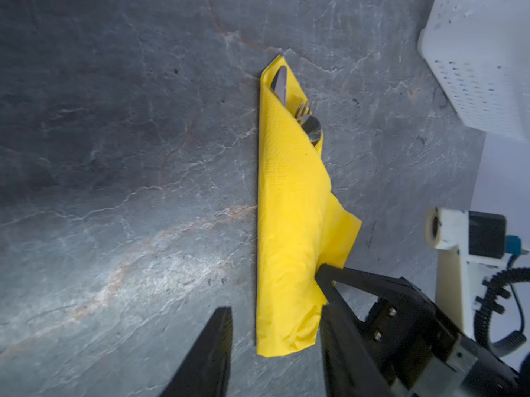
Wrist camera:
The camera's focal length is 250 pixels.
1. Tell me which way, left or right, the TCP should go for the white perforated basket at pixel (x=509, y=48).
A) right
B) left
A) right
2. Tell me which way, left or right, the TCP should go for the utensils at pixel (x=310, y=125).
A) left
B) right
B) right
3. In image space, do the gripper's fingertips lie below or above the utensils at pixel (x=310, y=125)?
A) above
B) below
B) below
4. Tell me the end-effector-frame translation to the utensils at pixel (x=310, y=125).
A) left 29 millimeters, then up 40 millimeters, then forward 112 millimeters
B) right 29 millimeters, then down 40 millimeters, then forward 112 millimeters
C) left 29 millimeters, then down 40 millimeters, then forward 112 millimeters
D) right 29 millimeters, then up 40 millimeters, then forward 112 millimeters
D) right 29 millimeters, then up 40 millimeters, then forward 112 millimeters
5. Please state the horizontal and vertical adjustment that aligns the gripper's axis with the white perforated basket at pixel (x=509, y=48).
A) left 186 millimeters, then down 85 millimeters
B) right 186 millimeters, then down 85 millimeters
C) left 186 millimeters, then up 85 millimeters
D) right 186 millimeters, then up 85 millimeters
D) right 186 millimeters, then up 85 millimeters
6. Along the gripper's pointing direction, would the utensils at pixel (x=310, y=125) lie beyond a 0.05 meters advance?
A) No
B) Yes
B) Yes
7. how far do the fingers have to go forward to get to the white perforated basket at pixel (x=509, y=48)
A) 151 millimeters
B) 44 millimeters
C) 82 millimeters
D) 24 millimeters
A) 151 millimeters
